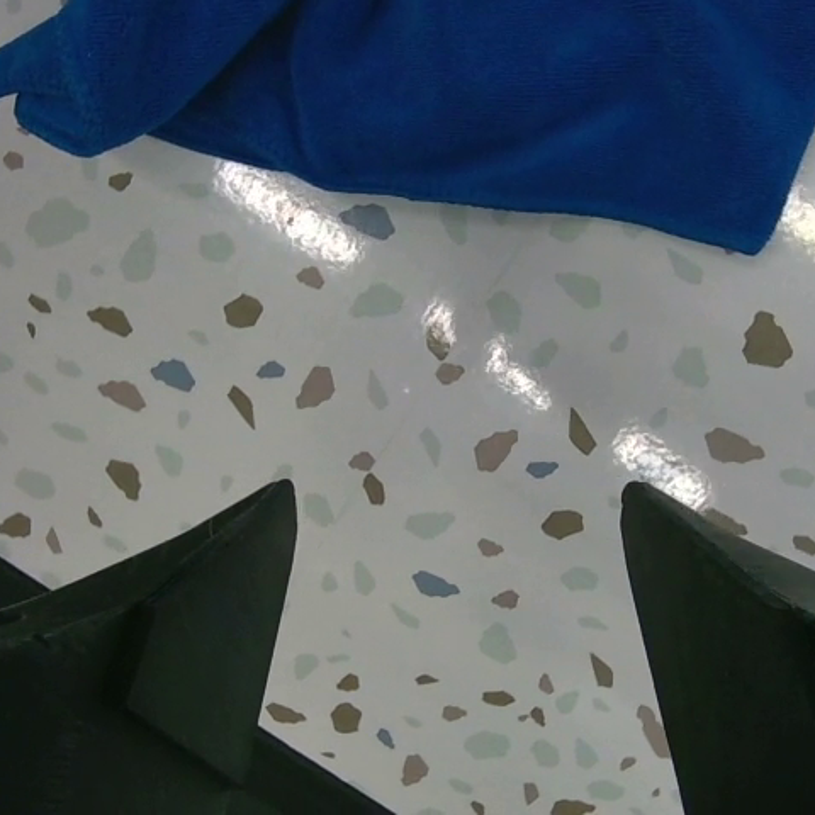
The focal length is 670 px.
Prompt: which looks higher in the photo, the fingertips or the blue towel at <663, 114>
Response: the blue towel at <663, 114>

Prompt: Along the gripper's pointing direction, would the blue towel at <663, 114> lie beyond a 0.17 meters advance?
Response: no

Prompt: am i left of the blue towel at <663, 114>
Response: yes

